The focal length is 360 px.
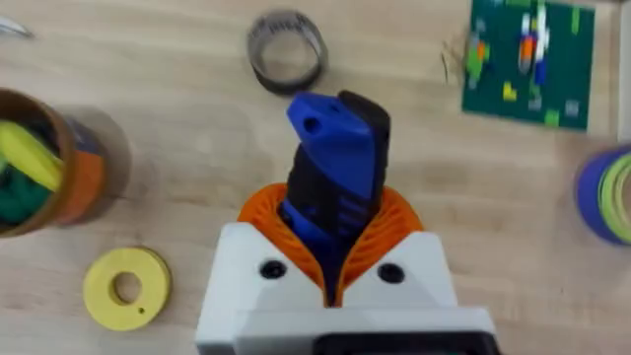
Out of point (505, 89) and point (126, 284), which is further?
point (505, 89)

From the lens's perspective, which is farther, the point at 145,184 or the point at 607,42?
the point at 607,42

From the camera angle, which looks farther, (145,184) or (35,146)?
(145,184)

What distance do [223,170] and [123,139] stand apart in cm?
12.3

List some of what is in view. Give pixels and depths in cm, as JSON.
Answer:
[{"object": "green circuit board", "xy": [532, 61], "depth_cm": 45.2}]

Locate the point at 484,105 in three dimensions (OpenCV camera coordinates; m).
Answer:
(0.206, -0.084, 0.451)

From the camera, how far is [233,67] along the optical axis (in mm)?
442

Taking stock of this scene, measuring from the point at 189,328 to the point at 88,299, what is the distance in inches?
4.47

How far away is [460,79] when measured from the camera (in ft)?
1.494

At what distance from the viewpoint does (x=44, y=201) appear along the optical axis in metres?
0.365

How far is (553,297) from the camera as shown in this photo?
43.7 centimetres

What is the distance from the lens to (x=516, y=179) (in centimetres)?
44.9

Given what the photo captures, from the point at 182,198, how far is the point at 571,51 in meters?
0.518

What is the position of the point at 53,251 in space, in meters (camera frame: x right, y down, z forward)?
(-0.304, 0.091, 0.412)

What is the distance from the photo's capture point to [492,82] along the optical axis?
1.486 ft

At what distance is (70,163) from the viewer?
335 mm

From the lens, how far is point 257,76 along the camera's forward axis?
0.422m

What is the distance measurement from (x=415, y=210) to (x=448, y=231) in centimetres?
4.7
